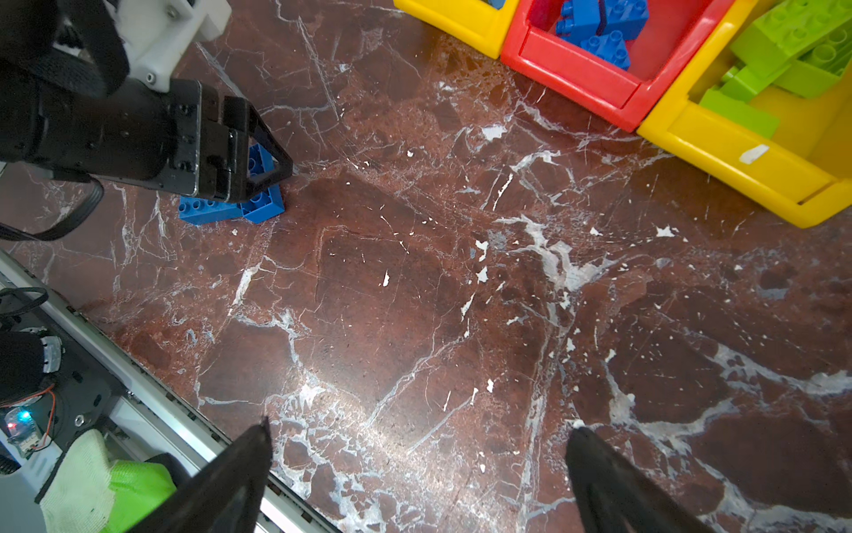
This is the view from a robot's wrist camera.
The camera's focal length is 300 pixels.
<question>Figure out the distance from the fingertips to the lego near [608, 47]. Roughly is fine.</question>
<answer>31 cm</answer>
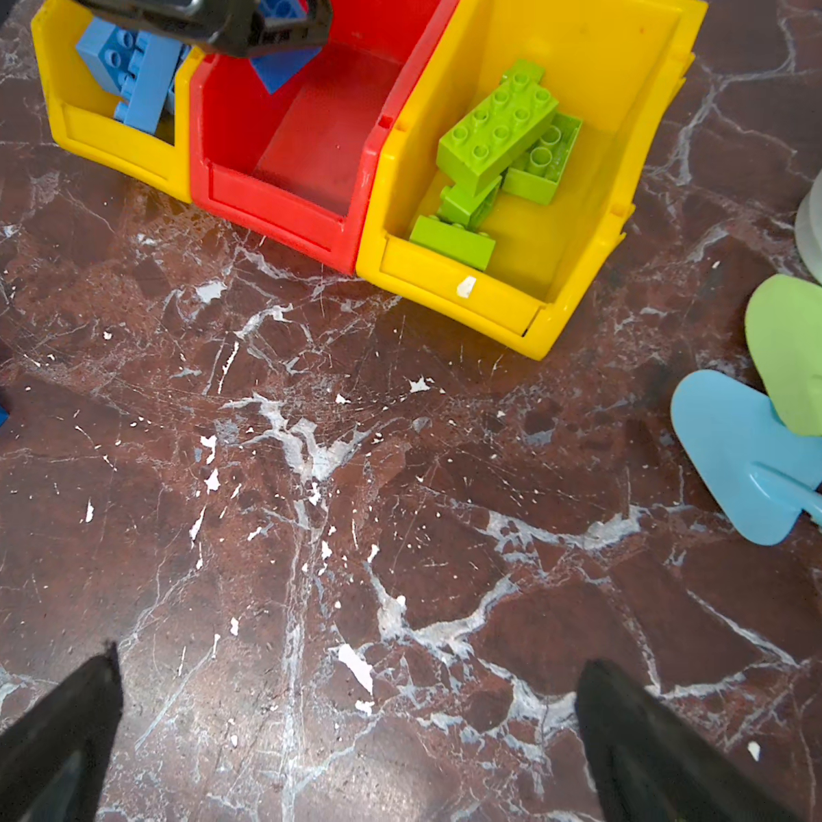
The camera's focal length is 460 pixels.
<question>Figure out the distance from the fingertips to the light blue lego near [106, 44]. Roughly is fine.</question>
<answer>38 cm</answer>
